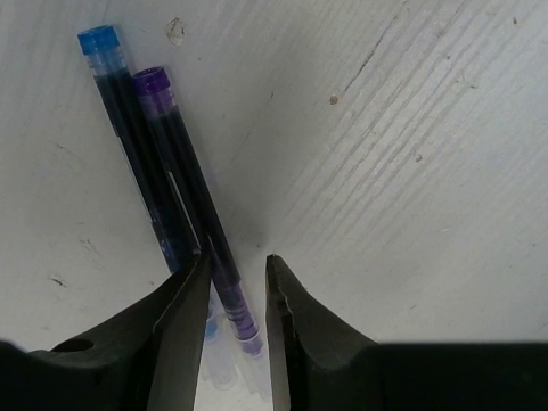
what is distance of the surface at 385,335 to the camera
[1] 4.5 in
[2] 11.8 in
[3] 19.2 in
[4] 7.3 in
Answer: [4] 7.3 in
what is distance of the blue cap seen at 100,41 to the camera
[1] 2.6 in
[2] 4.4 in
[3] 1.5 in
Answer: [2] 4.4 in
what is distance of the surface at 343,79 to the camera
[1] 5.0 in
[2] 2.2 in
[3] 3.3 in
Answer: [1] 5.0 in
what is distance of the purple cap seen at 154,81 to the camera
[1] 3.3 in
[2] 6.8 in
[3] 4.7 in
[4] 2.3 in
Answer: [3] 4.7 in
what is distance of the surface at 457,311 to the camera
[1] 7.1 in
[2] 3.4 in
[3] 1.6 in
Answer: [1] 7.1 in
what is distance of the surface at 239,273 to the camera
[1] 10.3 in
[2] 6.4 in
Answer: [2] 6.4 in
